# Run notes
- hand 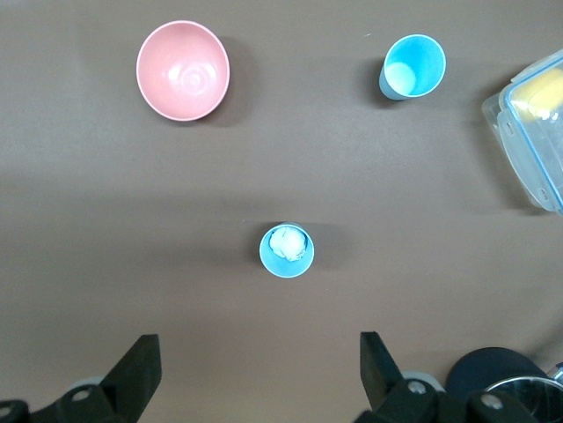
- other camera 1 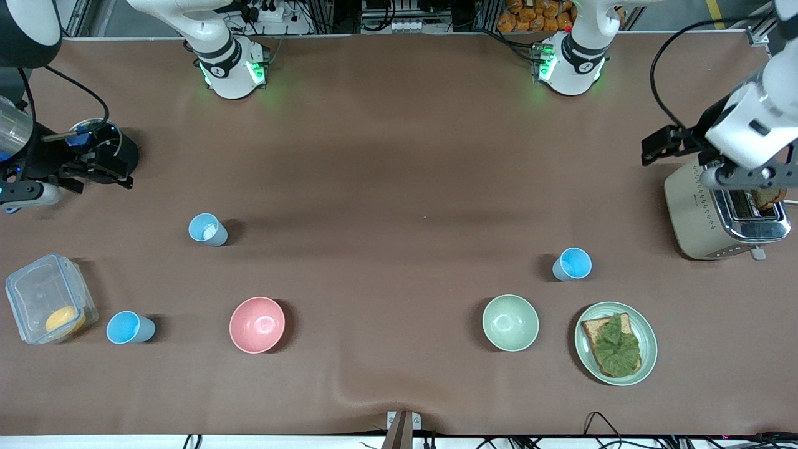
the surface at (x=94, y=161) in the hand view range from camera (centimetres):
55.4
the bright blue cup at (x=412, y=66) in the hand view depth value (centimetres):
49.0
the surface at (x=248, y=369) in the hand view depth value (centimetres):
59.2
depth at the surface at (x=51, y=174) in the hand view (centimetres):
56.2
